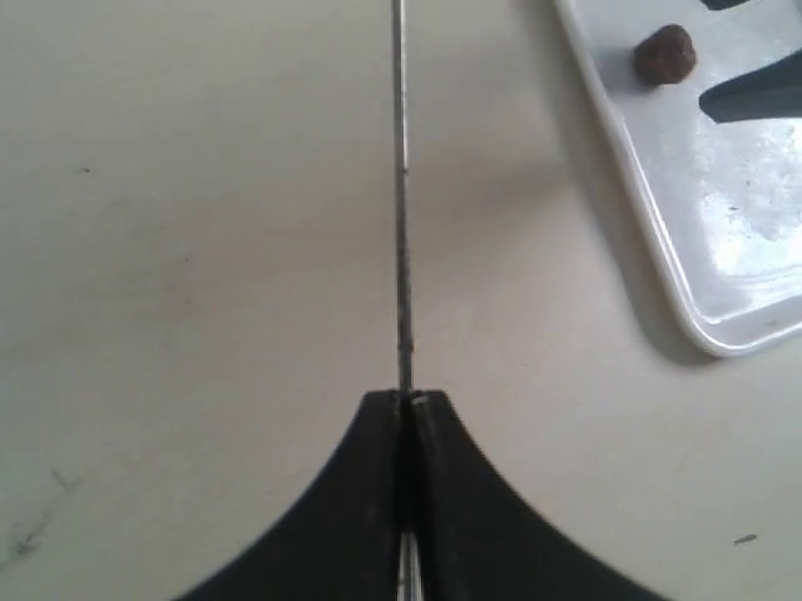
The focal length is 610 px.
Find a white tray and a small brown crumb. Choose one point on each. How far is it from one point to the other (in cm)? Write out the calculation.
White tray: pixel (714, 188), depth: about 31.6 cm
Small brown crumb: pixel (664, 61), depth: about 30.0 cm
Gap in the image plane: about 6.7 cm
Depth gap = 31.6 - 30.0 = 1.6 cm
Straight-line distance = sqrt(gap in the image plane^2 + depth gap^2) = sqrt(6.7^2 + 1.6^2) = 6.9 cm
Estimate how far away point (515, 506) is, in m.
0.077
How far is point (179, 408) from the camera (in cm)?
21.8
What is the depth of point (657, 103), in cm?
31.5
